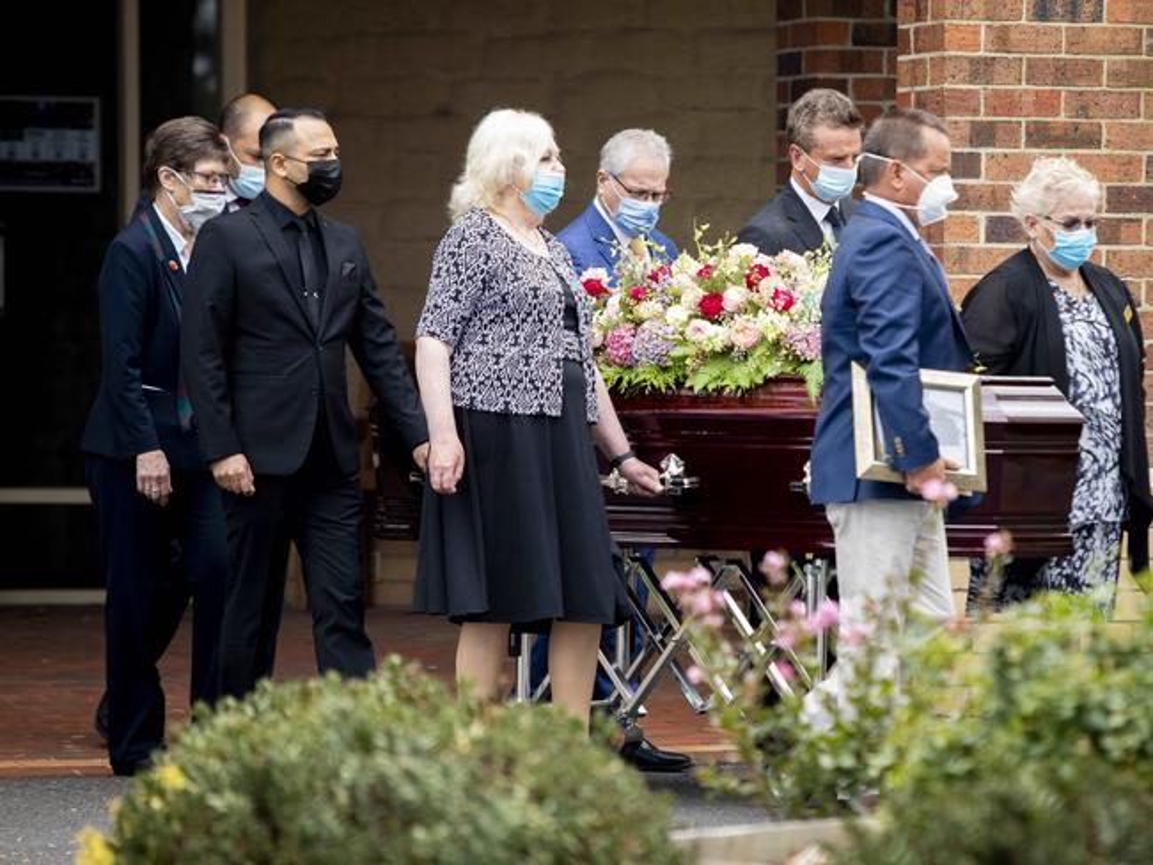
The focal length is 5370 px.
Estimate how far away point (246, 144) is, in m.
16.906
